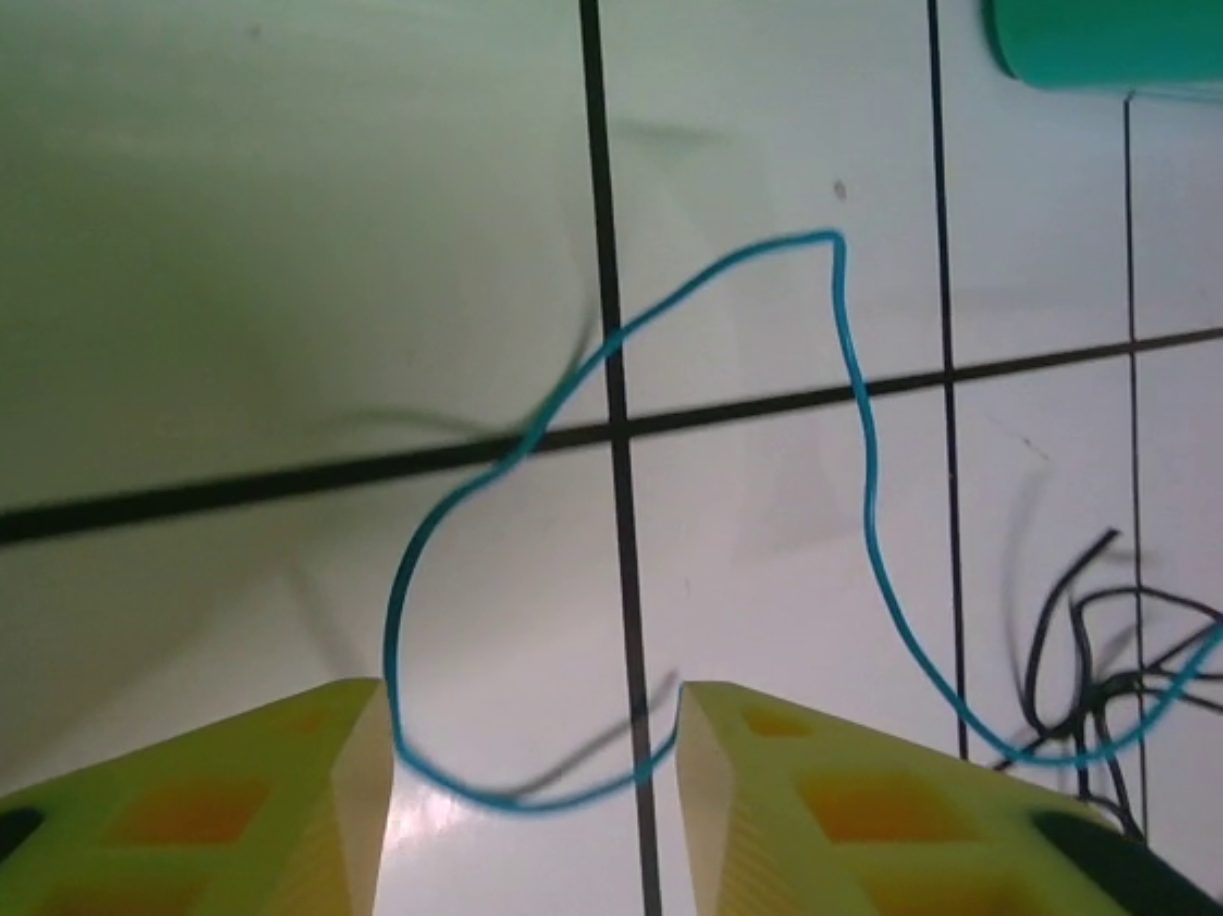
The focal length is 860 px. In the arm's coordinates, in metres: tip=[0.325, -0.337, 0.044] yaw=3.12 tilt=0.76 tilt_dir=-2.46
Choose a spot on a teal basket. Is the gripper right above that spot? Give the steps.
Teal basket: pixel (1095, 5)
Going straight down, the gripper lands at: (394, 652)
Error right in the image ≈ 0.146 m
Error up in the image ≈ 0.118 m
Image right, in the arm's axes = (cos(yaw), sin(yaw)) = (cos(3.12), sin(3.12)) = (-1.000, 0.022)
Image up, in the arm's axes = (-sin(yaw), cos(yaw)) = (-0.022, -1.000)
Move = error right × image right + error up × image up = 0.146 × (-1.000, 0.022) + 0.118 × (-0.022, -1.000) = (-0.149, -0.115) m
Goal = tip + move = (0.325, -0.337) + (-0.149, -0.115) = (0.176, -0.452) m
Distance to move = √((-0.149)² + (-0.115)²) = 0.188 m
Lined up (within 0.02 m)? 0.188 ≥ 0.02, so no
